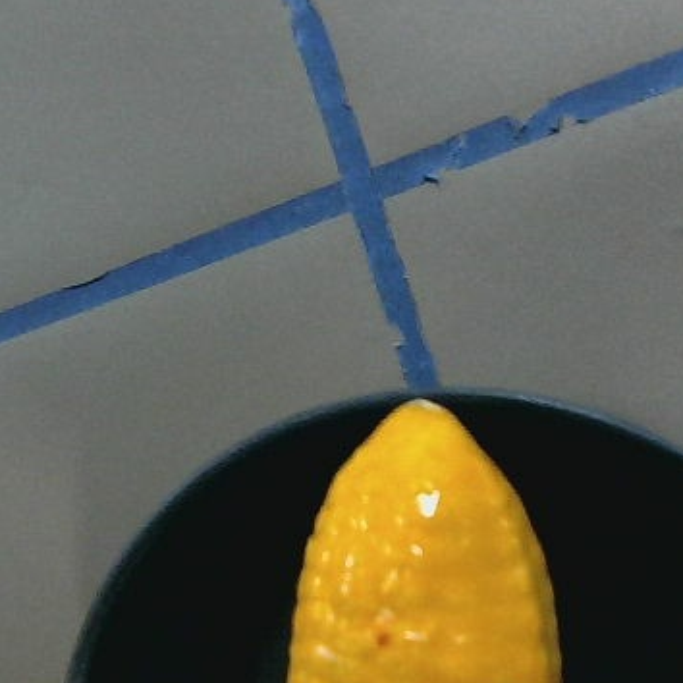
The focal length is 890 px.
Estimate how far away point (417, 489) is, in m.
0.17
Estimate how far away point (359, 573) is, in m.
0.17
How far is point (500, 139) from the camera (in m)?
0.26
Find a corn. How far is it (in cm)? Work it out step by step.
Location: (425, 651)
Endpoints: (298, 598), (550, 598)
Size in pixels = 550 - 298 = 252 px
Physical size ~ 5.0 cm
Distance from the camera = focal length * physical size / size in pixels = 890 * 5.0 / 252 = 17.7 cm
